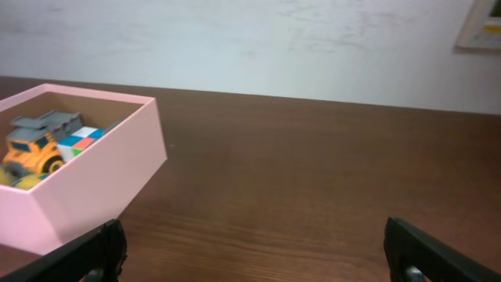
State the distance between the gripper fingertips and the yellow toy at 21,182. Reply in plain English.
Straight-line range from the fingertips to the yellow toy at 21,182: 277 millimeters.
how far is the box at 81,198 away from the gripper tips
Answer in a sentence.
Measured from the fingertips, the box is 220 millimeters away.
What distance along the pointing axis separates the jaws from the puzzle cube? Answer in a sentence.
The axial distance from the jaws to the puzzle cube is 238 millimeters.
Lateral shift needed to align the end effector with the puzzle cube? Answer in a sentence.
The lateral move that lines the hand up with the puzzle cube is 235 millimeters left.
